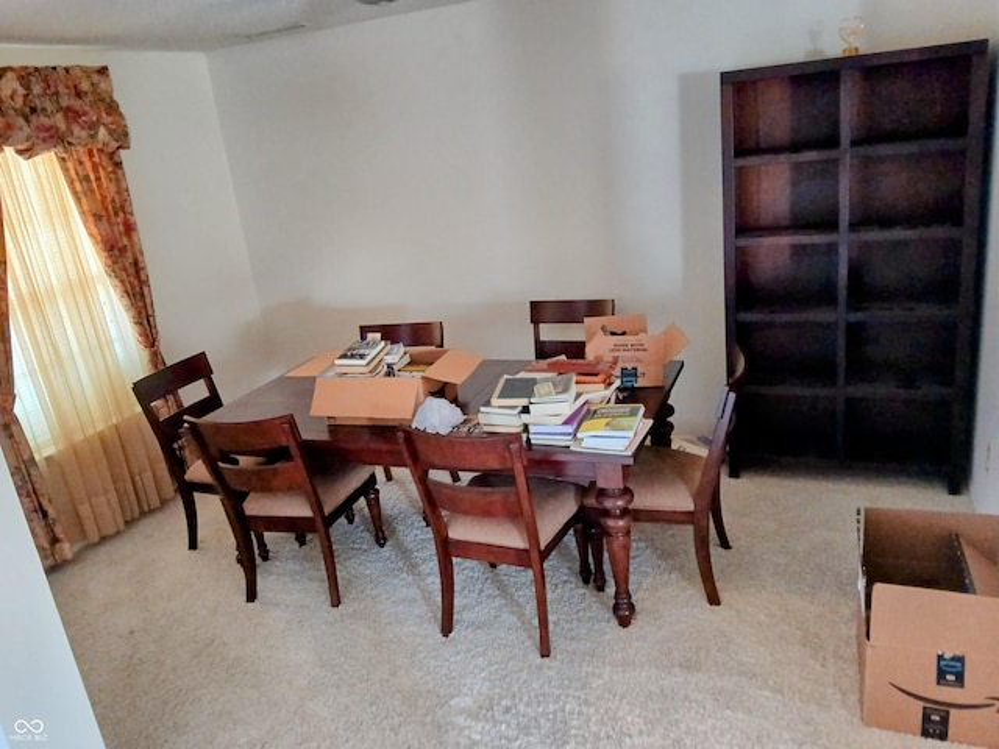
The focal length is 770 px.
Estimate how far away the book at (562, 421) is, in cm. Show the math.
Endpoints: (526, 425), (589, 402)
Actual span ≈ 20.0 cm
Span in the image = √((589 - 526)² + (425 - 402)²) = 67 px
Depth = focal length · actual span / span in the image = 770 · 20.0 / 67 = 229.9 cm
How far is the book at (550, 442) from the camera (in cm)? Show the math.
Endpoints: (529, 440), (573, 441)
Actual span ≈ 13.1 cm
Span in the image = √((573 - 529)² + (441 - 440)²) = 44 px
Depth = focal length · actual span / span in the image = 770 · 13.1 / 44 = 229.2 cm
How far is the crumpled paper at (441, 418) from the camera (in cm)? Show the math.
Endpoints: (413, 416), (465, 416)
Actual span ≈ 16.2 cm
Span in the image = 465 - 413 = 52 px
Depth = focal length · actual span / span in the image = 770 · 16.2 / 52 = 239.9 cm
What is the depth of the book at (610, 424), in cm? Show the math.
Endpoints: (579, 427), (639, 427)
Actual span ≈ 17.7 cm
Span in the image = 639 - 579 = 60 px
Depth = focal length · actual span / span in the image = 770 · 17.7 / 60 = 227.2 cm
